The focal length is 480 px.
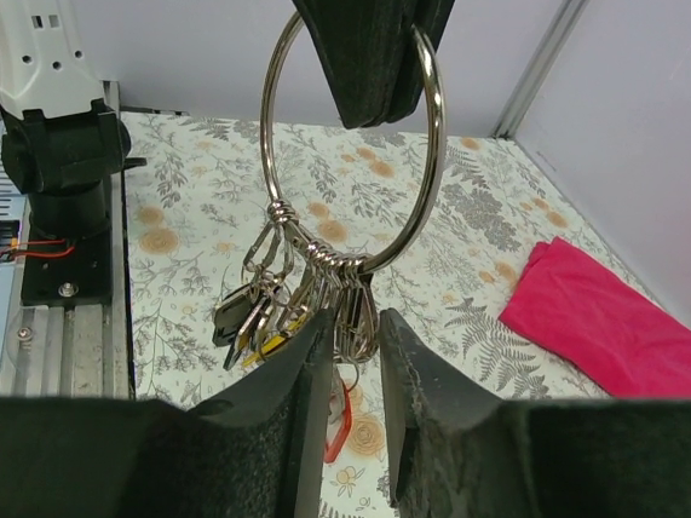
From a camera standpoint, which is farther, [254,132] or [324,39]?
[254,132]

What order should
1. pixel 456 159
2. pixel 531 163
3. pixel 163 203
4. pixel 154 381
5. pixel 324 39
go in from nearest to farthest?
pixel 324 39
pixel 154 381
pixel 163 203
pixel 456 159
pixel 531 163

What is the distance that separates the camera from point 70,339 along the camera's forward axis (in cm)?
40.8

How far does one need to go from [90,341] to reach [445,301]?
14.69 inches

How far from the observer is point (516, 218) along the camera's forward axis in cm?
73.8

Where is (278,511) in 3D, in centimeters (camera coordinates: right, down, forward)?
(-0.9, 3.5, 6.5)

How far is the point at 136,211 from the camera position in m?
0.531

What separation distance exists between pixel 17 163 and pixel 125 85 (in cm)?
38.1

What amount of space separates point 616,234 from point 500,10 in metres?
0.427

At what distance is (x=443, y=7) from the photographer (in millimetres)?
114

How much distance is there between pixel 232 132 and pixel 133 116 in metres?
0.132

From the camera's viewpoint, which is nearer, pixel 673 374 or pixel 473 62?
pixel 673 374

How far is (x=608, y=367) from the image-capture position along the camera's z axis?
0.530 m

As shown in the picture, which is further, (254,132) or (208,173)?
(254,132)

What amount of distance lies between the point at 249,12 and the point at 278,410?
0.726m

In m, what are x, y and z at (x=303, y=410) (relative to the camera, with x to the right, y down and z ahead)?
(-0.006, 0.023, 0.072)

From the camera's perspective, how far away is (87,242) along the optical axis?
0.470 metres

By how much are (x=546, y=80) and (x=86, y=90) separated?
0.809m

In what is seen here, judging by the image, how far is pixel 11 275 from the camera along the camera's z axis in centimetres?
43.5

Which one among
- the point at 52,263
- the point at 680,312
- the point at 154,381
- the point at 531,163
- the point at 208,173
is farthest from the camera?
the point at 531,163

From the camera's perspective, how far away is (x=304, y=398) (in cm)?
8.0

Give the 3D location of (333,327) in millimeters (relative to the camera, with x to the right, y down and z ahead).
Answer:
(-3, 20, 138)

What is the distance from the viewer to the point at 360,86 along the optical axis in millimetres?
123
